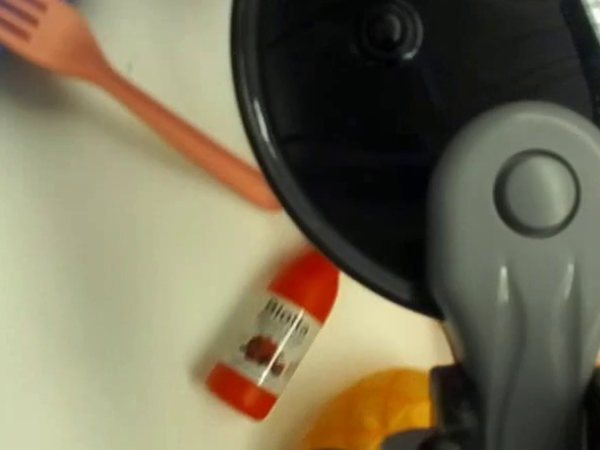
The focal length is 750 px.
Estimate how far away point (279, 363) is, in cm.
33.4
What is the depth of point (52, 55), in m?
0.276
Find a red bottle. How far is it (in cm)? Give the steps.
Location: (276, 330)
Edges: (255, 317), (307, 349)
Size in the image = sqrt((307 - 255)^2 + (349 - 317)^2) = 61 px
Real size: about 2.8 cm
Depth = focal length * real size / size in the image = 750 * 2.8 / 61 = 34.4 cm
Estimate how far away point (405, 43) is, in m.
0.159
